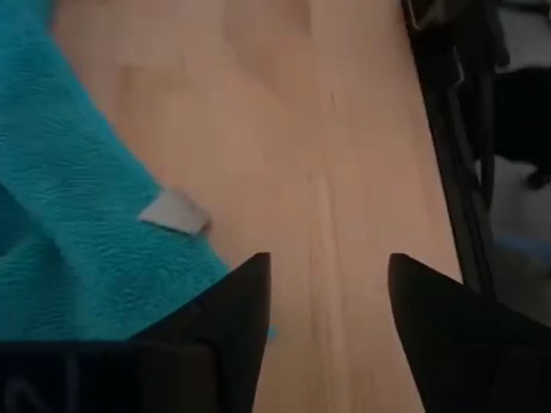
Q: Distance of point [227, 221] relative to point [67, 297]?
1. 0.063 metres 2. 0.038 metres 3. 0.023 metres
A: 1. 0.063 metres
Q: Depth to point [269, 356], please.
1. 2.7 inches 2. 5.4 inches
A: 2. 5.4 inches
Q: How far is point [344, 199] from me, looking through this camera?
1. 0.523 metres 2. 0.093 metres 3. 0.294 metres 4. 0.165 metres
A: 4. 0.165 metres
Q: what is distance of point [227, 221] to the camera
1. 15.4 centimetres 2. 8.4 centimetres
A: 1. 15.4 centimetres
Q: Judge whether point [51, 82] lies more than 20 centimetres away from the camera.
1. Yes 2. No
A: 2. No
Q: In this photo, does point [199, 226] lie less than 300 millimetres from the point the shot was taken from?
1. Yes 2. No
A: 1. Yes
